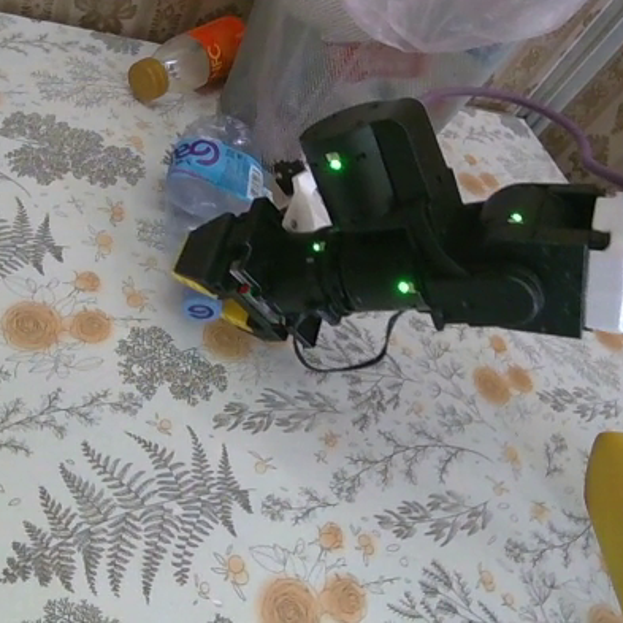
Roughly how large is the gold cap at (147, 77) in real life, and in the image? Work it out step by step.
Physical size: about 3.9 cm
Edge pixels: (139, 60), (157, 97)
Size in the image = sqrt((157 - 139)^2 + (97 - 60)^2) = 41 px
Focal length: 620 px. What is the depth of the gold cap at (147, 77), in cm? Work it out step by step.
Distance = focal length * physical size / size in the image = 620 * 3.9 / 41 = 59.0 cm
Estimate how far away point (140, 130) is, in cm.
60.6
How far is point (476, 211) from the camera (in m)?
0.366
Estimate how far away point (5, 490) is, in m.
0.360
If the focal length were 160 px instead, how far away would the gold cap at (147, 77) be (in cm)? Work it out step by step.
Distance = focal length * physical size / size in the image = 160 * 3.9 / 41 = 15.2 cm
